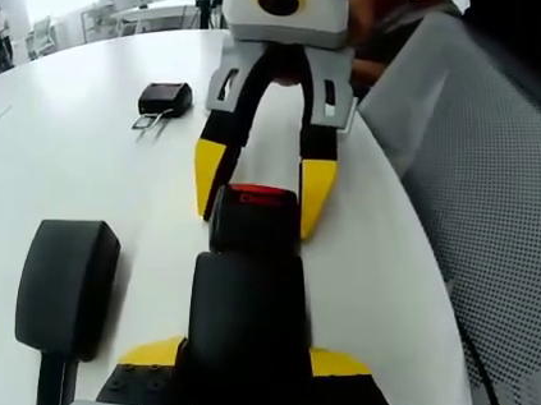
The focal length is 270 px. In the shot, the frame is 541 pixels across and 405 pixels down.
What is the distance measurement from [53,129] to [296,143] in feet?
0.910

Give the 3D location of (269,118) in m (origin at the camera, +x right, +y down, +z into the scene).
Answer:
(0.000, -0.089, 0.277)

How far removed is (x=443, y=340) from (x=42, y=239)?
0.822 ft

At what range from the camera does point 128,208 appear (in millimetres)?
171

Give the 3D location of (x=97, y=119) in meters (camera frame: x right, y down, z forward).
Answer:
(-0.191, -0.098, 0.251)

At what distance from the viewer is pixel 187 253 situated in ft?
0.508

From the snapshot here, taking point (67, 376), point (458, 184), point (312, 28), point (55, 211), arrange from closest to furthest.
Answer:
point (67, 376)
point (312, 28)
point (55, 211)
point (458, 184)

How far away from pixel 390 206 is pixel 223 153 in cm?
14.1

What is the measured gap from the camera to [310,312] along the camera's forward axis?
0.462ft

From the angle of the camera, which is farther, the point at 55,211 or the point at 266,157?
the point at 266,157

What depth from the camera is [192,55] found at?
1.403ft

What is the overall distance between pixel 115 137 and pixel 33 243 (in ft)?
0.496

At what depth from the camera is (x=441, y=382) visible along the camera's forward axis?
0.114 m

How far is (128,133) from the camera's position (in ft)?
0.769

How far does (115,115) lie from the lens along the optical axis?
0.847 ft

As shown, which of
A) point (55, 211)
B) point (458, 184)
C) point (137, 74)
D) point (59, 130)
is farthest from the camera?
point (137, 74)

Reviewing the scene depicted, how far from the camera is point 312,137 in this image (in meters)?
0.159

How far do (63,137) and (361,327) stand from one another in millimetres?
322

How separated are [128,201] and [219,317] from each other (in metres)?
0.122

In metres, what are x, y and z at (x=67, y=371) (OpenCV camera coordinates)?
(-0.099, 0.084, 0.087)

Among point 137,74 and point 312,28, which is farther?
point 137,74

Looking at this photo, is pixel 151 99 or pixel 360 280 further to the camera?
pixel 151 99

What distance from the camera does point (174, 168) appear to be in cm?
20.5
